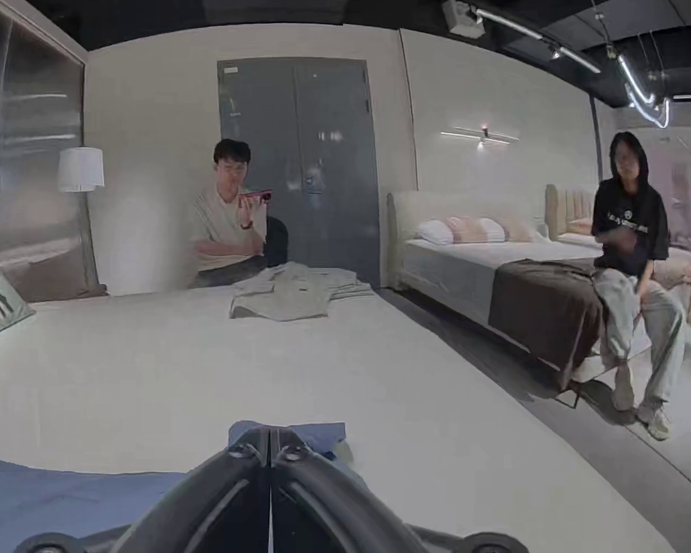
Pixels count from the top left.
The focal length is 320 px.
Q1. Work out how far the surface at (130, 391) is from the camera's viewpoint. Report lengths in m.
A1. roughly 0.469 m

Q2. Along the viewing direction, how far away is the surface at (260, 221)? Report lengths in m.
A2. roughly 1.571 m

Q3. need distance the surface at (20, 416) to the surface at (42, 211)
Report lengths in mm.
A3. roughly 2169 mm

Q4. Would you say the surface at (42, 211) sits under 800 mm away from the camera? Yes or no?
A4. no

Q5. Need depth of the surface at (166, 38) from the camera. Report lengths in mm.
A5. roughly 2162 mm

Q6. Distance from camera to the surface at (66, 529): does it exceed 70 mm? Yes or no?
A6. yes

